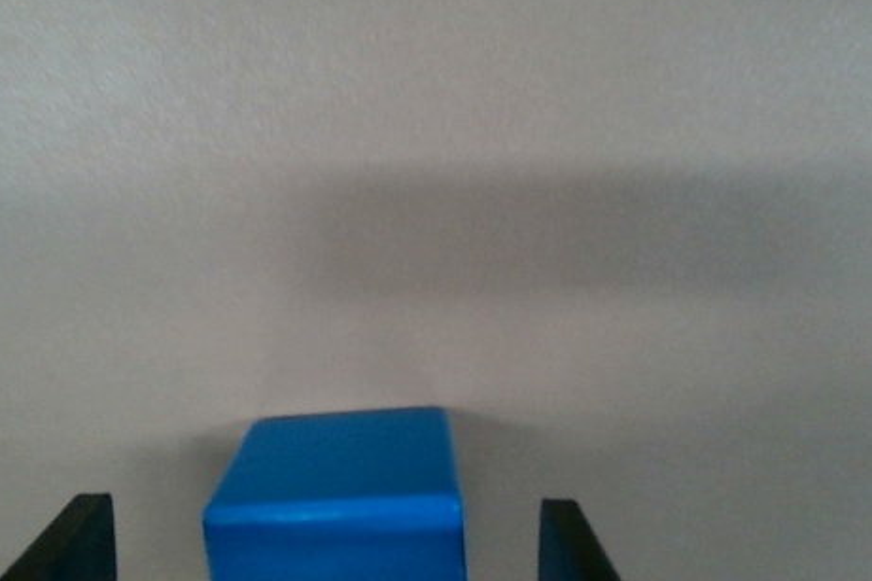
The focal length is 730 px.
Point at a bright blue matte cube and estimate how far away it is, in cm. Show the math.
Position in the image: (339, 553)
Opposite edges: (211, 569), (464, 553)
Apparent size = sqrt((464 - 211)^2 + (569 - 553)^2) = 254 px
True size ≈ 5.0 cm
Depth = focal length * true size / apparent size = 730 * 5.0 / 254 = 14.4 cm
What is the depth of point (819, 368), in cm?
18.1
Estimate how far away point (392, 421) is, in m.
0.180
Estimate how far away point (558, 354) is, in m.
0.182
